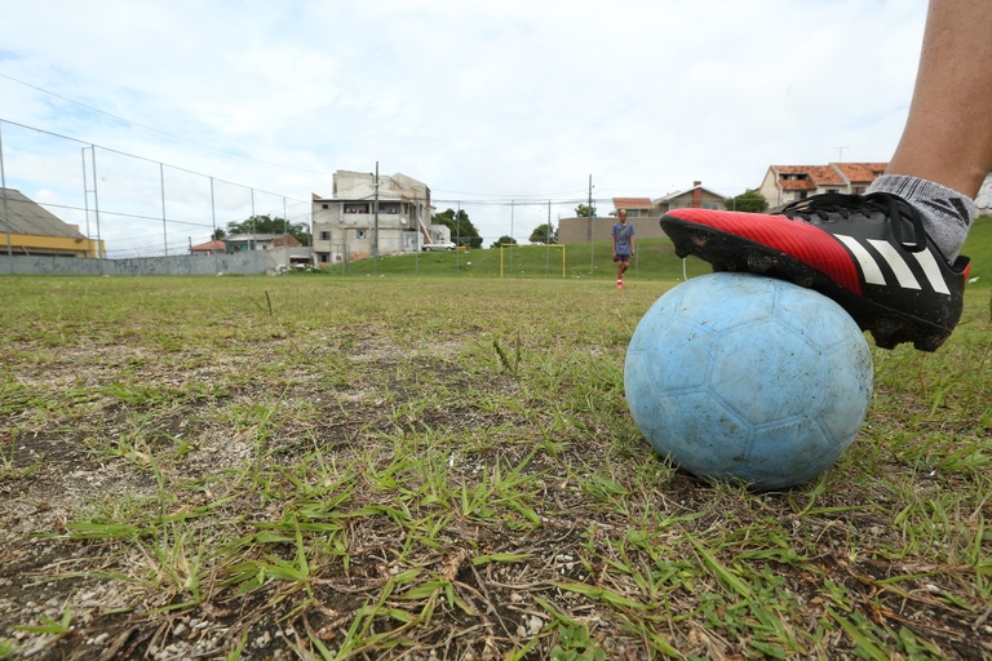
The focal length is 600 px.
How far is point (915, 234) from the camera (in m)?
0.545
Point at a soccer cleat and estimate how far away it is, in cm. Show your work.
Position in the image: (840, 260)
Opposite edges: (667, 213), (961, 293)
Size in the image = √((961 − 667)² + (293 − 213)²) = 305 px
Actual size ≈ 27.3 cm
Distance = focal length × actual size ÷ size in the image = 600 × 27.3 ÷ 305 = 53.7 cm
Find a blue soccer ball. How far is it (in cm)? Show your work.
Position in the image: (748, 378)
Opposite edges: (627, 358), (869, 399)
Size in the image = √((869 − 627)² + (399 − 358)²) = 245 px
Actual size ≈ 19.2 cm
Distance = focal length × actual size ÷ size in the image = 600 × 19.2 ÷ 245 = 47.0 cm
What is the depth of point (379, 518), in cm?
44.9
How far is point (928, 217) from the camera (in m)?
0.553
